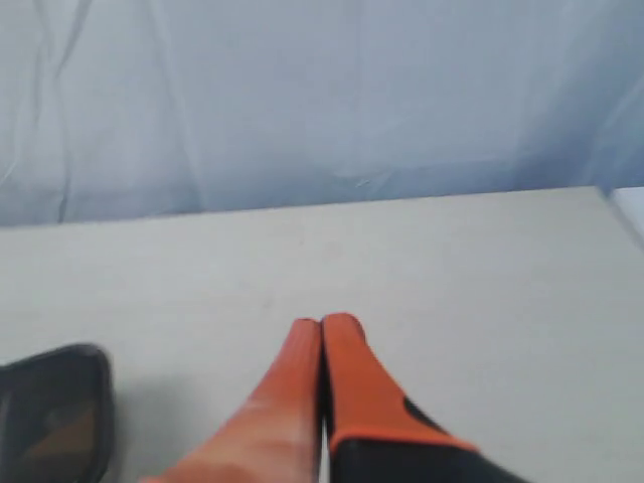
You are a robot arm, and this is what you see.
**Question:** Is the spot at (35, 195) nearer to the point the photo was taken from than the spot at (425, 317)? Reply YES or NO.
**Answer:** NO

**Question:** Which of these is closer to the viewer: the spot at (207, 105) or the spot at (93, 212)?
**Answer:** the spot at (207, 105)

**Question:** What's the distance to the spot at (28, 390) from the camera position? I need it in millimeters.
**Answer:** roughly 441 millimetres

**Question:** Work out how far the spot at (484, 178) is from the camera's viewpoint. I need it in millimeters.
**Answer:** roughly 730 millimetres

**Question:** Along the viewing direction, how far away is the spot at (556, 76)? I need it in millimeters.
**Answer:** roughly 635 millimetres

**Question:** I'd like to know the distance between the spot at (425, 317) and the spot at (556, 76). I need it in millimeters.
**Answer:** roughly 358 millimetres

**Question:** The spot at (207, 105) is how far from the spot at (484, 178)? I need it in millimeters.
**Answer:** roughly 406 millimetres

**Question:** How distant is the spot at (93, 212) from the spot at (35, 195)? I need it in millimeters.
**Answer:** roughly 80 millimetres

